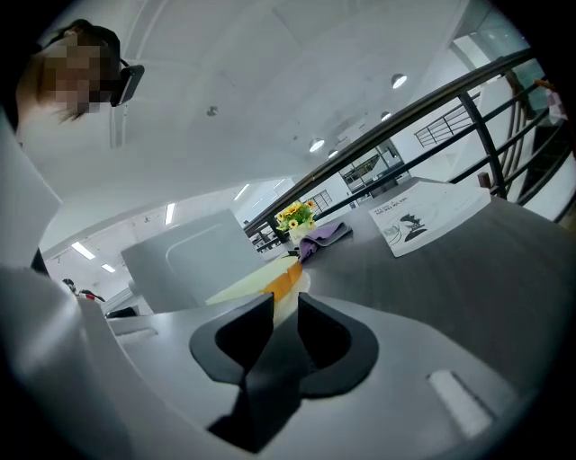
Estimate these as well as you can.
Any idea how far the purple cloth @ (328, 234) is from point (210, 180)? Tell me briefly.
About 2.75 metres.
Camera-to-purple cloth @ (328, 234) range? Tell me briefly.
Close to 0.43 metres.
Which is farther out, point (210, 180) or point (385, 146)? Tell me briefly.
Point (385, 146), I'd say.
